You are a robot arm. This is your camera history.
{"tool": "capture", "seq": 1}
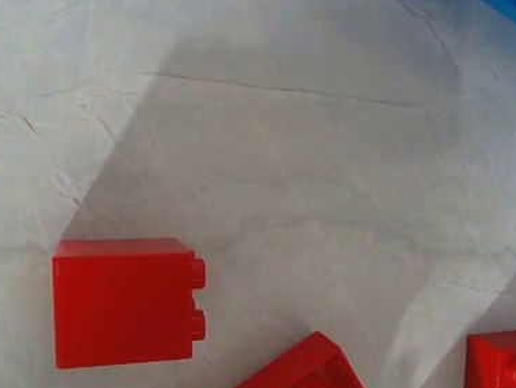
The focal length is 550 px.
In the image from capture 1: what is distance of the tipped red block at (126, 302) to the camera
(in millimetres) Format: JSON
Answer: {"estimate_mm": 149}
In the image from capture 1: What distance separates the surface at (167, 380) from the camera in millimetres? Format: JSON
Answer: {"estimate_mm": 185}
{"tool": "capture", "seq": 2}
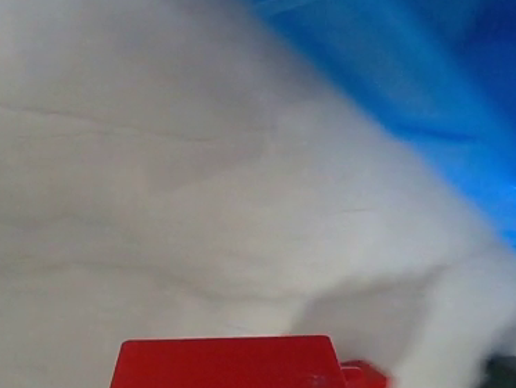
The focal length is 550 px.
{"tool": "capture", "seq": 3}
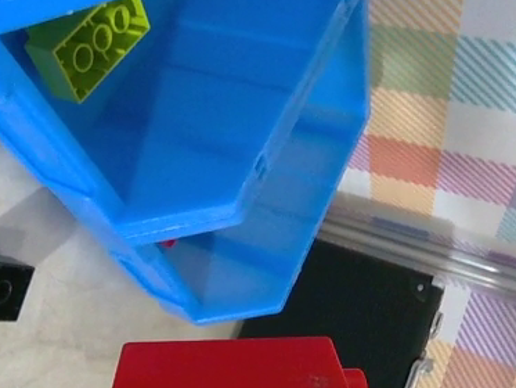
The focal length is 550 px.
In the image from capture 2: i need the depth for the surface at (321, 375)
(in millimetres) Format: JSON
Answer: {"estimate_mm": 87}
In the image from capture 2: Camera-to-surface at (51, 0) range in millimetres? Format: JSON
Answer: {"estimate_mm": 150}
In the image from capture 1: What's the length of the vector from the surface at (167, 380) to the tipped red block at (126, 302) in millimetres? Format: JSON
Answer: {"estimate_mm": 51}
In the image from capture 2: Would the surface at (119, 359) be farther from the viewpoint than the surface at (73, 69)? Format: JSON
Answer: {"estimate": false}
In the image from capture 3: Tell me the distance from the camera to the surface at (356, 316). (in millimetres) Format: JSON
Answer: {"estimate_mm": 629}
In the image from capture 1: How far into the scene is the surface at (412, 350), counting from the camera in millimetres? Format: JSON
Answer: {"estimate_mm": 213}
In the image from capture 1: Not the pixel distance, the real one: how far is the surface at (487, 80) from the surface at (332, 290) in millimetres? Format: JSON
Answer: {"estimate_mm": 101}
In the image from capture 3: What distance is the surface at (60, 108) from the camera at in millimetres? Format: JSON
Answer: {"estimate_mm": 303}
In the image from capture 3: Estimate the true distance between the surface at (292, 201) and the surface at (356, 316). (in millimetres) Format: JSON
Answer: {"estimate_mm": 231}
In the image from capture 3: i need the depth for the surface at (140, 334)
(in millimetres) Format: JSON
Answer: {"estimate_mm": 460}
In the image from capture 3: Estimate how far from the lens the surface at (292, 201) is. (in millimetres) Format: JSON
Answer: {"estimate_mm": 463}
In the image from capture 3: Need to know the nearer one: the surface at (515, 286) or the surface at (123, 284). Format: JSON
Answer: {"estimate": "surface at (123, 284)"}
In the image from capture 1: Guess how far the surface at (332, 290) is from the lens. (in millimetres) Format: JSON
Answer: {"estimate_mm": 202}
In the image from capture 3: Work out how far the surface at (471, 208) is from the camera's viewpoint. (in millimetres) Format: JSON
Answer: {"estimate_mm": 709}
